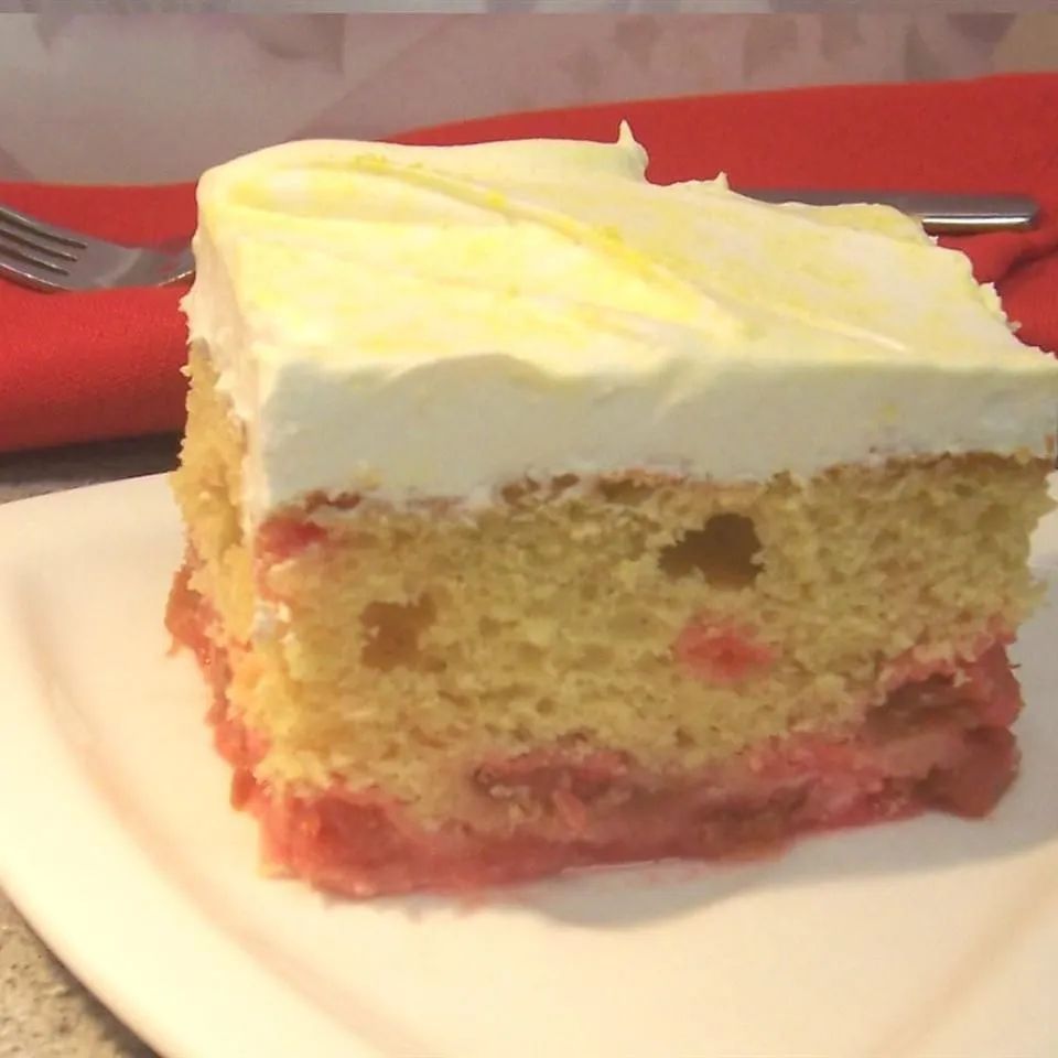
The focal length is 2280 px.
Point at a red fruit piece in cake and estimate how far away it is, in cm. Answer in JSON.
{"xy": [721, 650], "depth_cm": 23.2}
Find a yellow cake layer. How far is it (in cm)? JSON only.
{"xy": [591, 613], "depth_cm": 22.7}
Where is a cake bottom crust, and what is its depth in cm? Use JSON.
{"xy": [632, 799], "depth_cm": 23.7}
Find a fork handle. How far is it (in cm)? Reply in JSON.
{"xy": [924, 207], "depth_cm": 34.6}
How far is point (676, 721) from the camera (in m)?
0.235
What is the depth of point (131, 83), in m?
0.384
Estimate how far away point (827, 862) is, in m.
0.235
